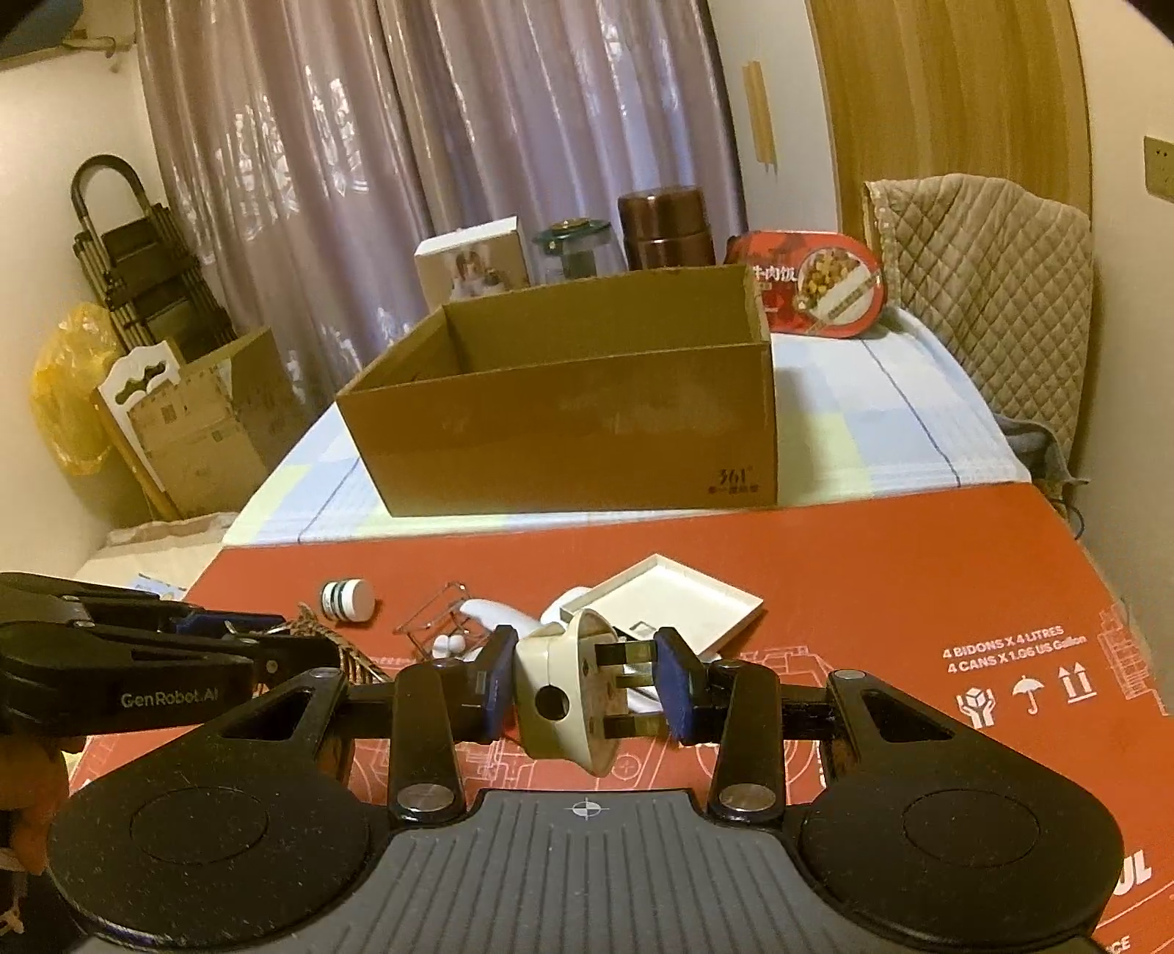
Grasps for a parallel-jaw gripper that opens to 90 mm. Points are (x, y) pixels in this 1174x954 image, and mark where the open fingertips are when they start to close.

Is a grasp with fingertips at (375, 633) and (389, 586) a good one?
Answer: No

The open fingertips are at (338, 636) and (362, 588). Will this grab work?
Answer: Yes

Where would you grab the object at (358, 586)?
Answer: [[318, 631], [384, 585]]

